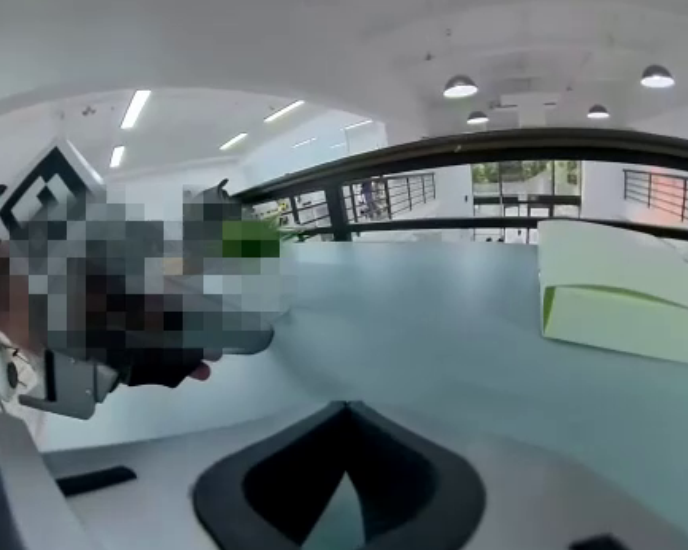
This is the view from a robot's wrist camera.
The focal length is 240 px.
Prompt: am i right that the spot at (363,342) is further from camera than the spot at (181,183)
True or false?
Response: false

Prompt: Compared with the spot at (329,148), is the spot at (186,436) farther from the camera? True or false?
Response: false

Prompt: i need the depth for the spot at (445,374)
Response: 7.8 inches

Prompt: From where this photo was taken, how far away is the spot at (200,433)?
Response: 6.8 inches

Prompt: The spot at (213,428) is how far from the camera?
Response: 7.0 inches

